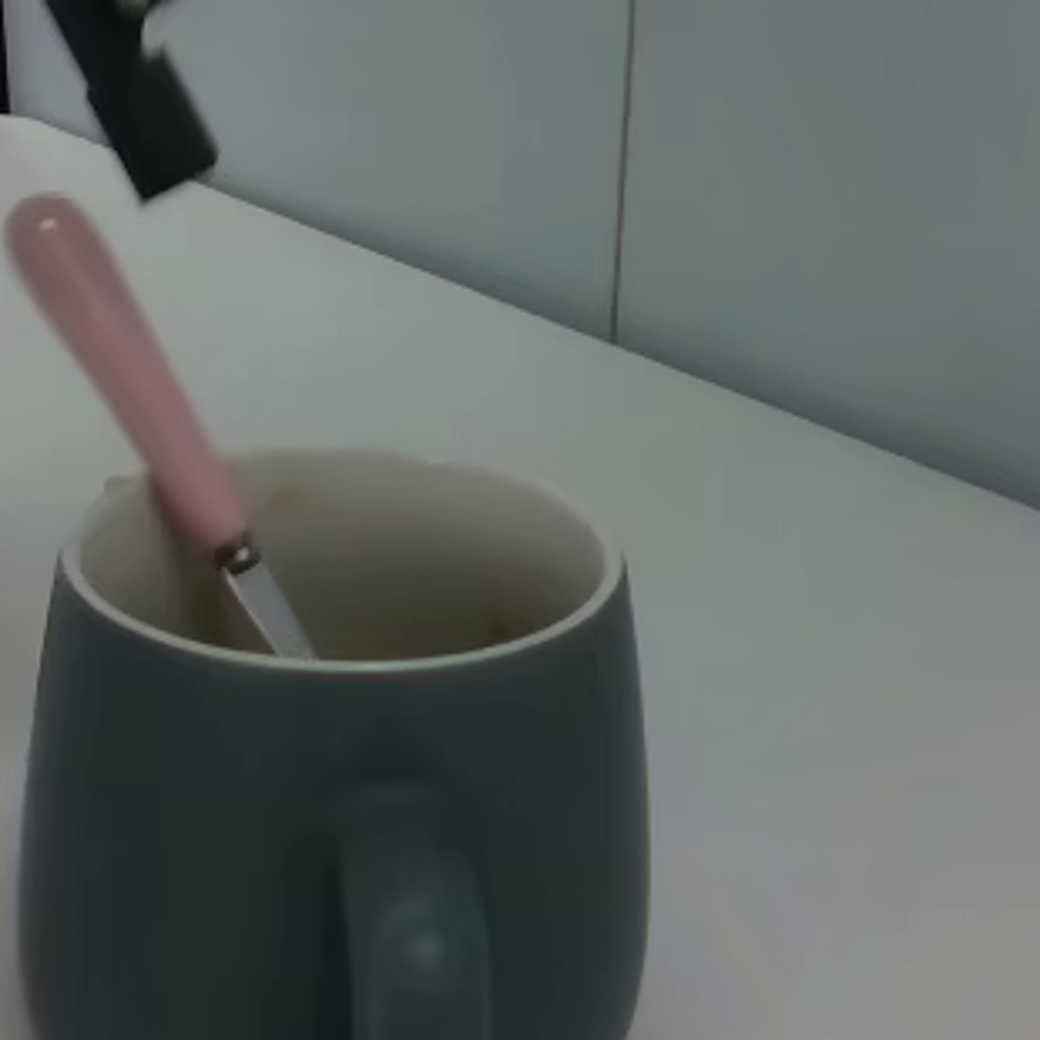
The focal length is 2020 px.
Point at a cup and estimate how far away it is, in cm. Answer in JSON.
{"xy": [337, 887], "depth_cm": 24.8}
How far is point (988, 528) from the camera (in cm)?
53.3
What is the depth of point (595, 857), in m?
0.270
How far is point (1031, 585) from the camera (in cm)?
49.9
